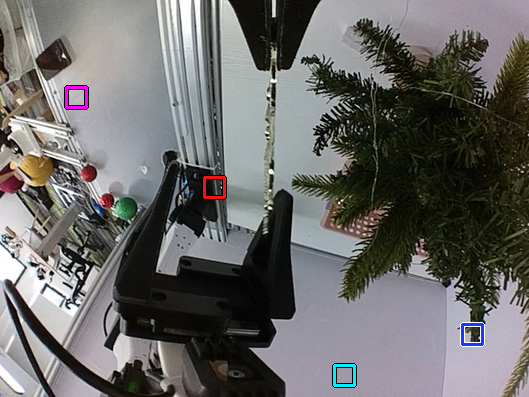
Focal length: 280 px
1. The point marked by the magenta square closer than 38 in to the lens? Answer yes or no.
Yes
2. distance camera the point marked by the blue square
4.6 in
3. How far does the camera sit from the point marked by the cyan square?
24.3 in
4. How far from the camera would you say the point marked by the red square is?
28.0 in
